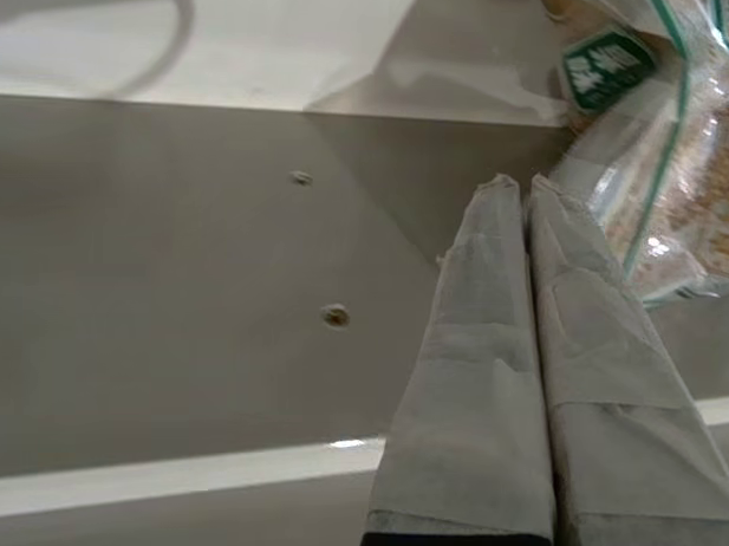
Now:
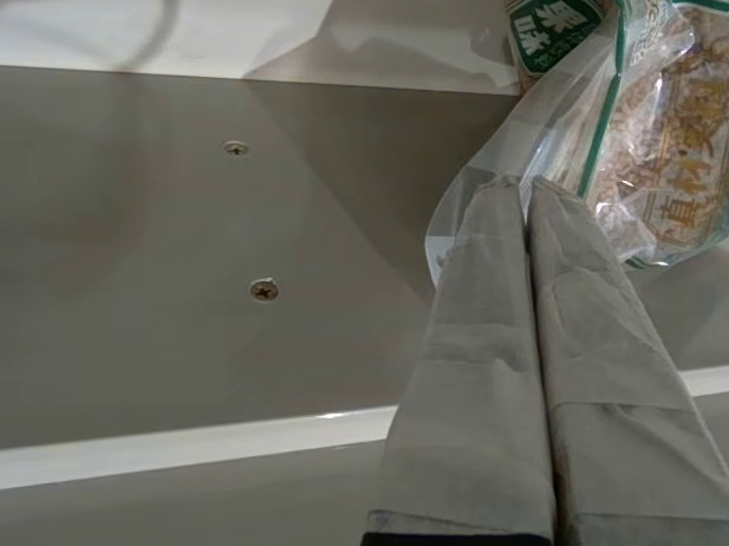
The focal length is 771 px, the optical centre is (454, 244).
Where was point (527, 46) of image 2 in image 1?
[580, 85]
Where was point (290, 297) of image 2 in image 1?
[358, 323]
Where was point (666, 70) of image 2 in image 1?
[718, 112]
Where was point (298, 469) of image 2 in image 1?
[370, 487]
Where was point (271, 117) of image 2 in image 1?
[330, 149]
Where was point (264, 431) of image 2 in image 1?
[339, 451]
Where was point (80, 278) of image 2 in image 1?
[164, 303]
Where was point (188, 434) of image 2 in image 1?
[271, 453]
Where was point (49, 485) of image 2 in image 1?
[141, 499]
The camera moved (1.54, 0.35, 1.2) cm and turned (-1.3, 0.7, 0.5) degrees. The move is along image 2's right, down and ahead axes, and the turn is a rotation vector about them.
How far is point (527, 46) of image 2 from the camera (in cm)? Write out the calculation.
In image 1: (580, 85)
Lens distortion: small
Corrected for the turn = (580, 85) rotated by (1.3, -0.7, -0.5) degrees = (569, 66)
Shift in x = 569 - 527 = 42 px
Pixels from centre = 569 - 454 = 115 px
Depth = (focal length * move right - pixels from centre * move ahead) / shift = (771 * 1.54 - 115 * 1.2) / 42 = (1187.34 - 138) / 42 = 1049.34 / 42 = 25.0 cm
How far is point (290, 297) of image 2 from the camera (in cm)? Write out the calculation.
In image 1: (358, 323)
Lens distortion: small
Corrected for the turn = (358, 323) rotated by (1.3, -0.7, -0.5) degrees = (349, 306)
Shift in x = 349 - 290 = 59 px
Pixels from centre = 349 - 454 = -105 px
Depth = (focal length * move right - pixels from centre * move ahead) / shift = (771 * 1.54 - (-105) * 1.2) / 59 = (1187.34 - (-126)) / 59 = 1313.34 / 59 = 22.3 cm
